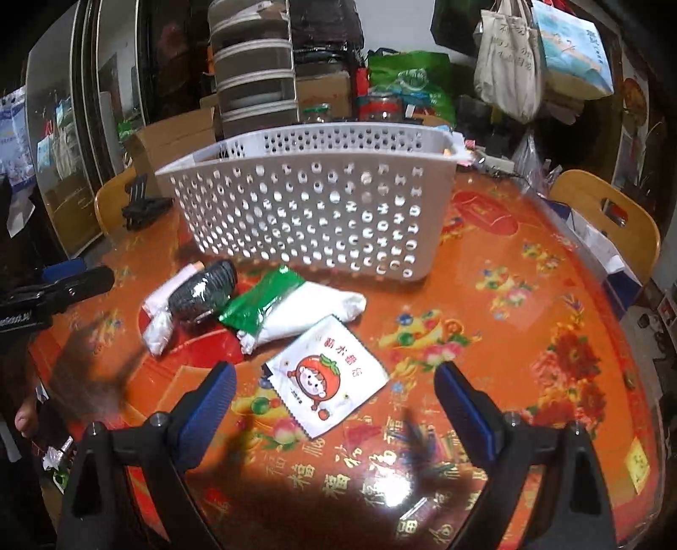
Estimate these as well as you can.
Query: Point to the white perforated basket, then give the depth in centimetres. Format: JSON
Result: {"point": [313, 203], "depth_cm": 19}
Query: Determine whether the green packet at (262, 305) or the point at (495, 187) is closer to the camera. Format: JSON
Result: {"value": "green packet at (262, 305)"}
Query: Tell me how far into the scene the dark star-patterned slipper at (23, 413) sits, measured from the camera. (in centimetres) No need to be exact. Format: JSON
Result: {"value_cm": null}
Query: Where in the image can you see a cartoon tomato? Format: JSON
Result: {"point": [328, 381]}
